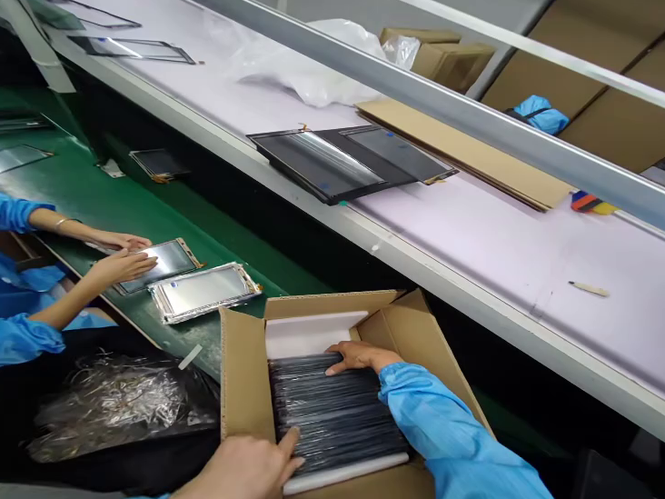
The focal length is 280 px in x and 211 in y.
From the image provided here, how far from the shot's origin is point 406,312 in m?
0.541

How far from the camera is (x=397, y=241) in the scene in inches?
16.74

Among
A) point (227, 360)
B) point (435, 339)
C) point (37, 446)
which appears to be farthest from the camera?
point (37, 446)

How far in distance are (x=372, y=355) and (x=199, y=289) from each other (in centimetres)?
72.2

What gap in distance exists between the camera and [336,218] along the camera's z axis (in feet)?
1.495

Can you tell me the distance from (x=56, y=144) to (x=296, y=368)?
127.4 centimetres

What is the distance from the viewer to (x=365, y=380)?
54.9cm

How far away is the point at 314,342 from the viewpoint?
2.397 ft

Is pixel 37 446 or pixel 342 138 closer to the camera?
pixel 342 138

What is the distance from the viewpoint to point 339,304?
534mm

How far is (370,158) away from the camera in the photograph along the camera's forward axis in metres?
0.484

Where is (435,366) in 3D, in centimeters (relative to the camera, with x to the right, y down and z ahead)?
(17.3, 25.9, 44.2)

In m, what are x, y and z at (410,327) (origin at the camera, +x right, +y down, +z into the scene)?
(0.149, 0.198, 0.516)

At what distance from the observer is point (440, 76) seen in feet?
3.724

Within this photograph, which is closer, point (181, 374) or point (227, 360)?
point (227, 360)

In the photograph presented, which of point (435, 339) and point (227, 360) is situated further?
point (435, 339)

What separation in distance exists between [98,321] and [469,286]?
3.466 ft

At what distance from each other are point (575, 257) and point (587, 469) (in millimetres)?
430

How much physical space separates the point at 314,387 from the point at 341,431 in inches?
4.31

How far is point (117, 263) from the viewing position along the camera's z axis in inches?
26.18

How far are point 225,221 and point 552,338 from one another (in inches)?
37.47

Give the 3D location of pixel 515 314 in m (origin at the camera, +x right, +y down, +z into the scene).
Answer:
(0.252, 0.120, 0.371)

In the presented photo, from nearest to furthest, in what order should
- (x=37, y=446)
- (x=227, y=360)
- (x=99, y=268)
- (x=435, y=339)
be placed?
(x=227, y=360), (x=435, y=339), (x=99, y=268), (x=37, y=446)
